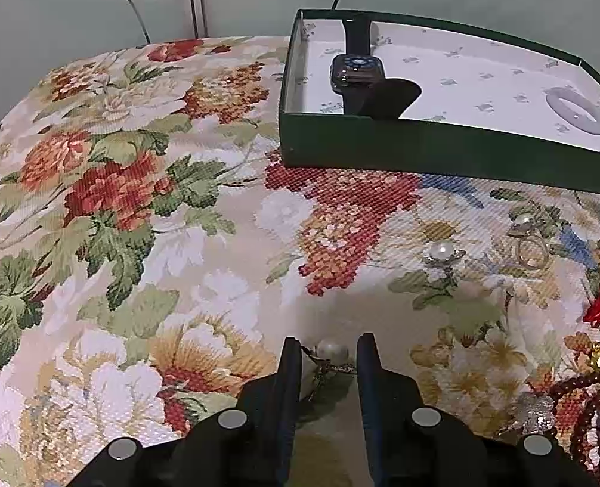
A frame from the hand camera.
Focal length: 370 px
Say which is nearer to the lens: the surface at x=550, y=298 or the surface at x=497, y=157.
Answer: the surface at x=550, y=298
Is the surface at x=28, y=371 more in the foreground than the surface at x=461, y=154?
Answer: yes
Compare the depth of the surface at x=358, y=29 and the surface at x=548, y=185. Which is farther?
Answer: the surface at x=358, y=29
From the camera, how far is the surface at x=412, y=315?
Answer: 5.7 inches
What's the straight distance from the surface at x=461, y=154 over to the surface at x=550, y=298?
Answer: 3.6 inches
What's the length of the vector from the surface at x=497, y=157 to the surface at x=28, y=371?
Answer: 10.6 inches
